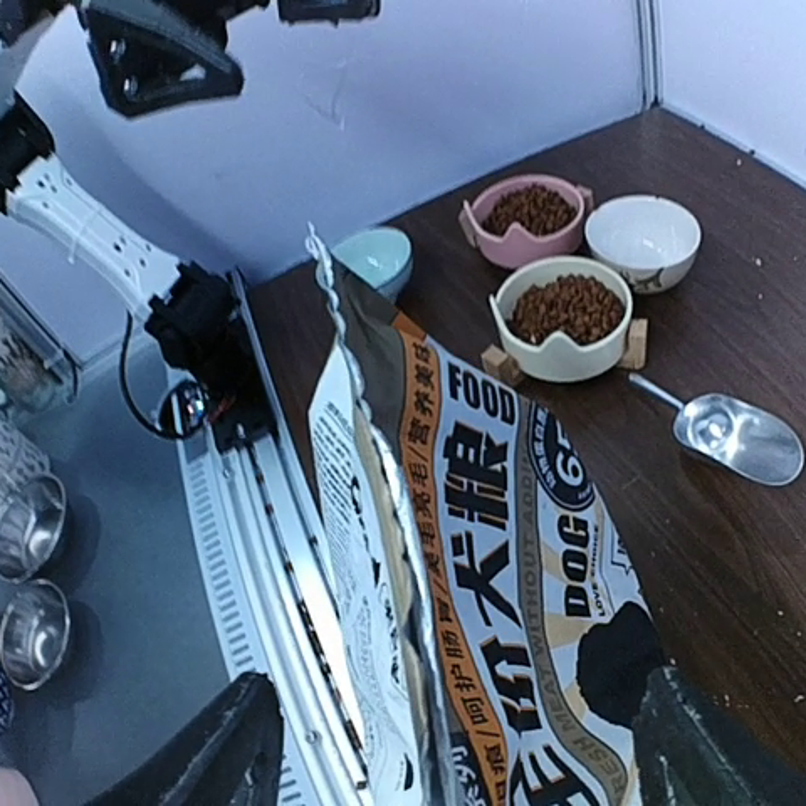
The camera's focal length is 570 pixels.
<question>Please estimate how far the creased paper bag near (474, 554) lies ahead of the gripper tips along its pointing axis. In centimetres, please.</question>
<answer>11.8 centimetres</answer>
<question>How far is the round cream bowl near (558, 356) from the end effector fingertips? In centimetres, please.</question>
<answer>40.4 centimetres</answer>
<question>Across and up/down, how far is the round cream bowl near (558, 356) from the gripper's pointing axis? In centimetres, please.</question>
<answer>9.0 centimetres right, 7.0 centimetres down</answer>
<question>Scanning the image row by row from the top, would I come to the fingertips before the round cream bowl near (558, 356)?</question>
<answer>no</answer>
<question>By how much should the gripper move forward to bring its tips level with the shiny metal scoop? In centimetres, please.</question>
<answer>30.6 centimetres</answer>
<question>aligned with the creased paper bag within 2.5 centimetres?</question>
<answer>no</answer>
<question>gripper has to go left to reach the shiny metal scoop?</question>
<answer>no</answer>
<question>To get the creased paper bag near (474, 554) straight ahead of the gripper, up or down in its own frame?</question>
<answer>down</answer>
